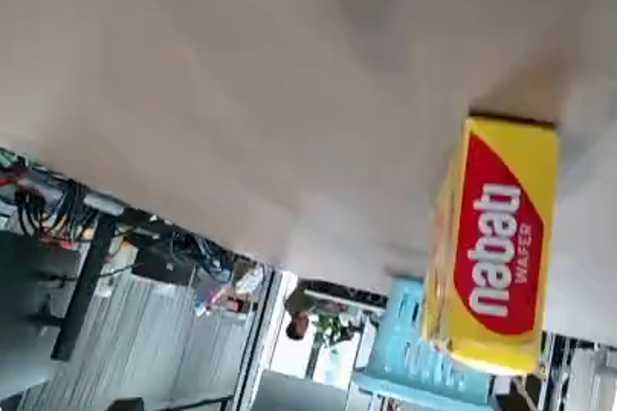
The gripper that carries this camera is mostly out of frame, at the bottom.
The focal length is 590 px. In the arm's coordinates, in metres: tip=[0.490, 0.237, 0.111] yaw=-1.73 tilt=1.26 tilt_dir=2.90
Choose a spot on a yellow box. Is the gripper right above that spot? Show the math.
Yellow box: pixel (491, 243)
Where the gripper would land: (422, 21)
Gap right in the picture ≈ 0.043 m
Gap up in the picture ≈ -0.051 m
Picture right, in the arm's axes = (cos(yaw), sin(yaw)) = (cos(-1.73), sin(-1.73)) = (-0.159, -0.987)
Picture up, in the arm's axes = (-sin(yaw), cos(yaw)) = (0.987, -0.159)
Move = gap right * picture right + gap up * picture up = 0.043 * (-0.159, -0.987) + (-0.051) * (0.987, -0.159) = (-0.057, -0.034) m
New position = tip + move = (0.490, 0.237) + (-0.057, -0.034) = (0.433, 0.203) m
Length of the move = sqrt((-0.057)^2 + (-0.034)^2) = 0.066 m
Lined up (within 0.02 m)? 0.066 >= 0.02, so no
